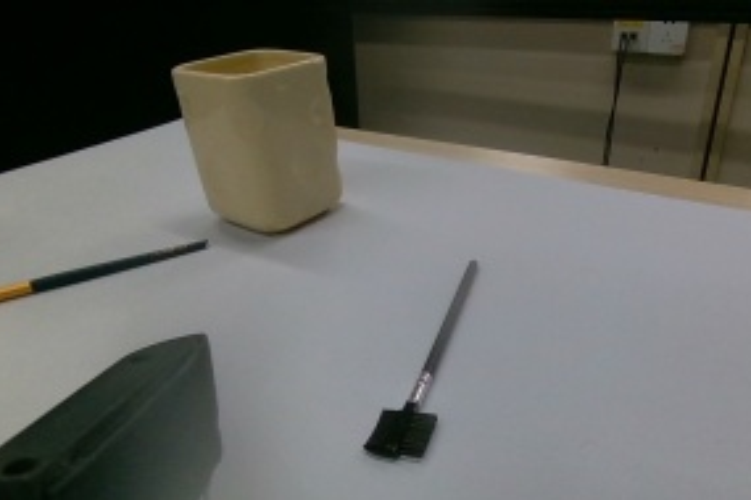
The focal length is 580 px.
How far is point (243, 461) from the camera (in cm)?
23.4
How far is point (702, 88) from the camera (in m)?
1.322
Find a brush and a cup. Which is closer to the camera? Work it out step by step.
Brush: pixel (401, 432), depth ~ 23.8 cm
Cup: pixel (254, 93), depth ~ 35.5 cm
Compare the depths: 23.8 < 35.5
Closer to the camera: brush
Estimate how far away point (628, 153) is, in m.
1.473
